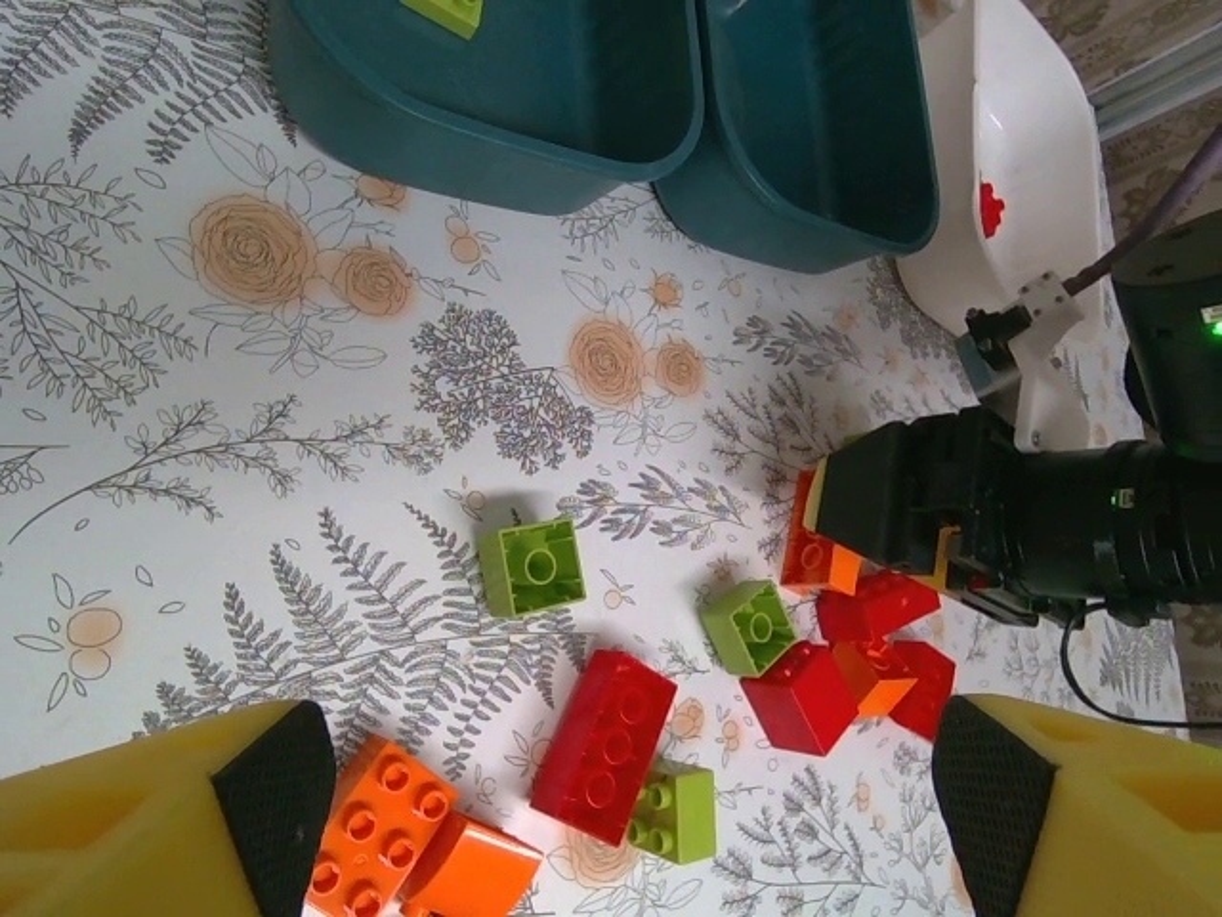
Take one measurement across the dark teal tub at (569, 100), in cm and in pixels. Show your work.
Real size ≈ 15.5 cm
Edge pixels: (287, 106), (701, 106)
Apparent size = 701 - 287 = 414 px
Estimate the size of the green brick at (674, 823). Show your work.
Real size ≈ 3.4 cm
Edge pixels: (668, 858), (686, 766)
Apparent size = sqrt((686 - 668)^2 + (858 - 766)^2) = 94 px
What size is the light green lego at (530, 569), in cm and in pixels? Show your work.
Real size ≈ 3.6 cm
Edge pixels: (484, 578), (579, 560)
Apparent size = sqrt((579 - 484)^2 + (578 - 560)^2) = 97 px
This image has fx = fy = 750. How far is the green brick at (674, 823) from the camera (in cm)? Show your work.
Distance from the camera = focal length * real size / apparent size = 750 * 3.4 / 94 = 27.1 cm
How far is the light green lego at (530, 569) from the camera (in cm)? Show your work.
Distance from the camera = focal length * real size / apparent size = 750 * 3.6 / 97 = 27.8 cm
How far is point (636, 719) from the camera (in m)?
0.284
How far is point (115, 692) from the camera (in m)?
0.211
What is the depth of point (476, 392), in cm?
29.4
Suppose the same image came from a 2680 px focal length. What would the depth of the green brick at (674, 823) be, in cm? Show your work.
Distance from the camera = focal length * real size / apparent size = 2680 * 3.4 / 94 = 96.9 cm
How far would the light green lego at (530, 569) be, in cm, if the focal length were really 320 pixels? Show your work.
Distance from the camera = focal length * real size / apparent size = 320 * 3.6 / 97 = 11.9 cm
